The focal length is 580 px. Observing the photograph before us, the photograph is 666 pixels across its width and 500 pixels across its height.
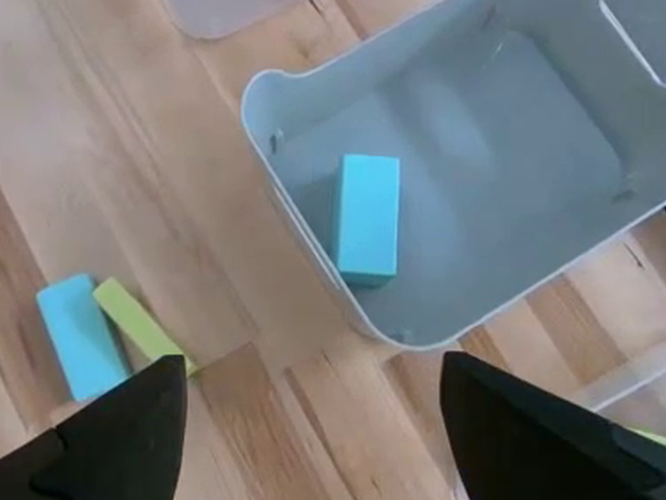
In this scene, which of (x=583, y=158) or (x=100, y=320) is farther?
(x=583, y=158)

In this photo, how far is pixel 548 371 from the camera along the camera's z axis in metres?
0.32

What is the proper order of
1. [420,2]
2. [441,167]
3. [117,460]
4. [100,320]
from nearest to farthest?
[117,460] → [100,320] → [441,167] → [420,2]

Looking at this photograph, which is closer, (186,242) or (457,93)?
(186,242)

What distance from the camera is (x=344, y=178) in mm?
294

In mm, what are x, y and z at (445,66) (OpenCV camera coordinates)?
(64, -106, 350)

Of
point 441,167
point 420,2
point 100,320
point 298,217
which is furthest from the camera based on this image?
point 420,2

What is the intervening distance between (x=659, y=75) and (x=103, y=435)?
0.32m

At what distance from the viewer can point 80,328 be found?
0.917ft

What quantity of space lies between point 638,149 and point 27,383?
1.147 ft

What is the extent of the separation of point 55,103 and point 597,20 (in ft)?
0.97

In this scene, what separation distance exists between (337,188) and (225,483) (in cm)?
16.1

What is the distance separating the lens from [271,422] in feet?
0.96

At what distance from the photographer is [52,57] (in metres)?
0.33

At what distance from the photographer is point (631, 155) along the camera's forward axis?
1.102 feet

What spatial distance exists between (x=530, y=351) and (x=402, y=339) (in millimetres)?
69

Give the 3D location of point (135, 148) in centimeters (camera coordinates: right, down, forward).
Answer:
(-11.3, -5.8, 32.0)

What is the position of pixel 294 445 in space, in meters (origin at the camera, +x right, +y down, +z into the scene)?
(-0.020, 0.102, 0.293)

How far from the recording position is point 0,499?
2.07 inches

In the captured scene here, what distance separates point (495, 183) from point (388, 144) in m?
0.06

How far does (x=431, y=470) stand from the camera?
0.30 metres

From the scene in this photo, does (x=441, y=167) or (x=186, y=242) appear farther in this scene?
(x=441, y=167)

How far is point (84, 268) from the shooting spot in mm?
300
